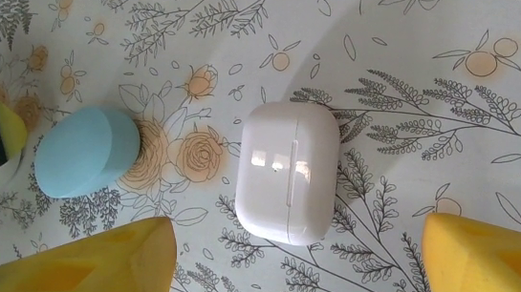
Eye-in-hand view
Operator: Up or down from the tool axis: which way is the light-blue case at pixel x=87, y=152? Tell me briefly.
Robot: The gripper should go down.
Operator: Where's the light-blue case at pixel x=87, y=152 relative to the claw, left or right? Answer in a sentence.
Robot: The light-blue case at pixel x=87, y=152 lies to the gripper's left.
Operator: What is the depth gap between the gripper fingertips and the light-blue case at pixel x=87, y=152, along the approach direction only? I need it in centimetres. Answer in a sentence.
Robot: The approach depth from the fingertips to the light-blue case at pixel x=87, y=152 is about 9.1 cm.
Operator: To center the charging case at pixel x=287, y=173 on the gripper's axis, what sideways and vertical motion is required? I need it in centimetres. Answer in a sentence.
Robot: It's 0.4 cm left and 2.3 cm down in the gripper's frame.
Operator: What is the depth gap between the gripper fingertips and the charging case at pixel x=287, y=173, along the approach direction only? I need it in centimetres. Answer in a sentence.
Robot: The forward offset of the charging case at pixel x=287, y=173 from the gripper's fingertips along the approach axis is 5.5 cm.
